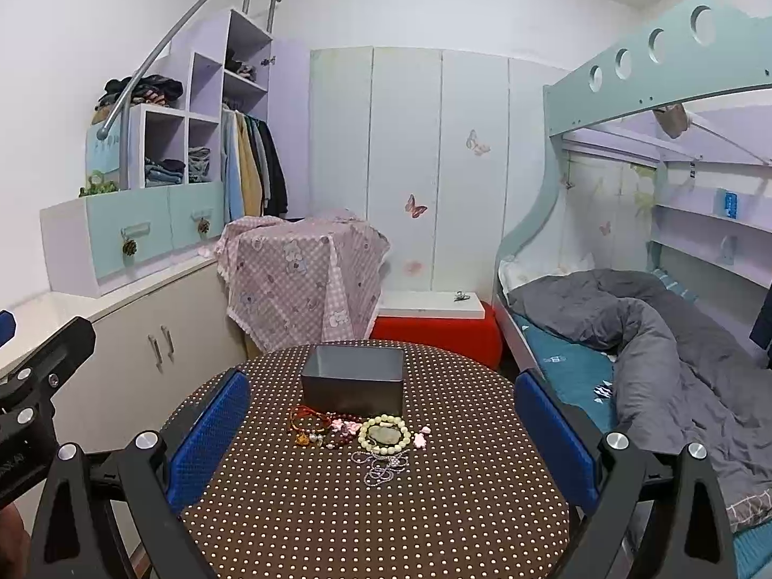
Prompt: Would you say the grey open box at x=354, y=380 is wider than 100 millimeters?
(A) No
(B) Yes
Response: B

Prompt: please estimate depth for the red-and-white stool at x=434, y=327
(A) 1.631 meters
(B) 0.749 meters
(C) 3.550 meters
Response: A

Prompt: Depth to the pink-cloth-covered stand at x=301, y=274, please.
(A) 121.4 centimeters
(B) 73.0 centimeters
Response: A

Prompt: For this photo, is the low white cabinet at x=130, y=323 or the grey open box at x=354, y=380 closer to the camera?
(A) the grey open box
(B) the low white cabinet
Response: A

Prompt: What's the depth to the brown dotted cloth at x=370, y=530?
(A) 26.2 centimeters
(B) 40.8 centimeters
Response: A

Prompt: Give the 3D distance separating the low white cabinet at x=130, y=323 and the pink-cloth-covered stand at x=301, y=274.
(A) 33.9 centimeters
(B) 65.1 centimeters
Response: B

